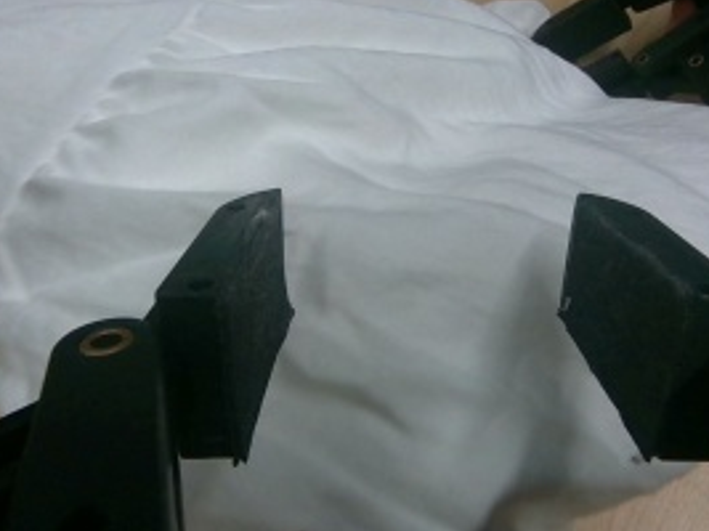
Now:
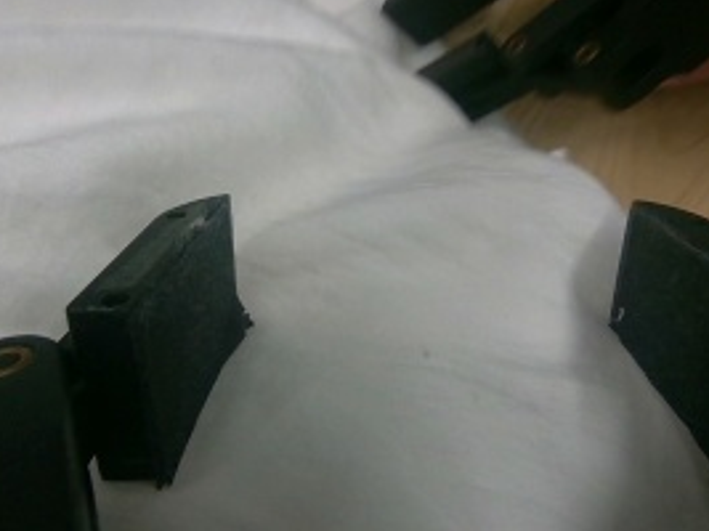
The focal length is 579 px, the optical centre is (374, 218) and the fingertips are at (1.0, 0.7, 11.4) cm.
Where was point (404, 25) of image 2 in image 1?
[555, 47]
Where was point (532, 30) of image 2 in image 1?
[653, 49]
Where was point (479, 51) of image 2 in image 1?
[615, 62]
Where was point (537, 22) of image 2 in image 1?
[656, 44]
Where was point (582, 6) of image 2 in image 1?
[693, 32]
